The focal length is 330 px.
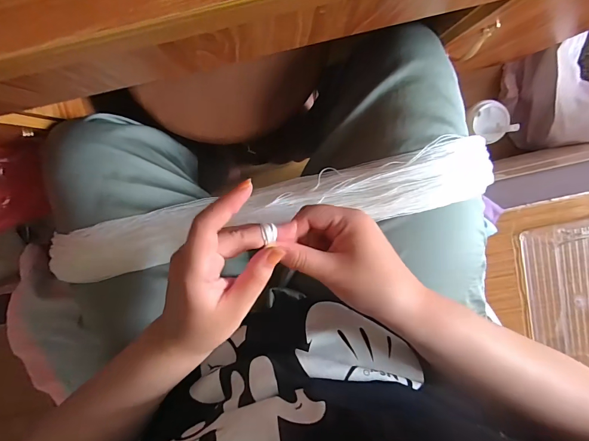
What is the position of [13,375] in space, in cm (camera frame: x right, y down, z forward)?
(-49.0, 26.8, 55.6)

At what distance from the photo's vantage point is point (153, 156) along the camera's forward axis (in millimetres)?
411

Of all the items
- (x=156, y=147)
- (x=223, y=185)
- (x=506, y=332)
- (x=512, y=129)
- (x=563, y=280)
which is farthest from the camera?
(x=223, y=185)

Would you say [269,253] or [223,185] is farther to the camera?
[223,185]

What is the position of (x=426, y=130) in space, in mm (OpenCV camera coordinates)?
(134, -93, 351)

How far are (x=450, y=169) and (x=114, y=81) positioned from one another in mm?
326

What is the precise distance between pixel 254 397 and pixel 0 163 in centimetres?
43.7

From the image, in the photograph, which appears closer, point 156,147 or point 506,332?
point 506,332

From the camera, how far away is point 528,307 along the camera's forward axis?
0.547 meters

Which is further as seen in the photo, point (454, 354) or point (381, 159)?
point (381, 159)

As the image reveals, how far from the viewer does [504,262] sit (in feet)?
1.772

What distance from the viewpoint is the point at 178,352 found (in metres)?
0.263

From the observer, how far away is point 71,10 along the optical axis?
137mm

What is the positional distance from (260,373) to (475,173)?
0.292 meters

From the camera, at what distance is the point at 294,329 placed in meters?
0.323

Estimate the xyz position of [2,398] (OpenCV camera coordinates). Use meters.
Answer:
(-0.508, 0.310, 0.556)

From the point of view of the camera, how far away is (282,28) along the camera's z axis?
0.254 meters

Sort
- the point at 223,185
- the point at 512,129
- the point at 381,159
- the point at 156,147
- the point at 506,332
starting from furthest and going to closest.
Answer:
the point at 223,185
the point at 512,129
the point at 156,147
the point at 381,159
the point at 506,332

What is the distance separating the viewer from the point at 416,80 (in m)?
0.348

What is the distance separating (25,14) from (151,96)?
0.297 m

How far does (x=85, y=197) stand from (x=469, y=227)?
415mm

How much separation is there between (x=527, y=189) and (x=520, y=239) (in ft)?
1.097

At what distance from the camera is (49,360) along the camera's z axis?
1.441 ft
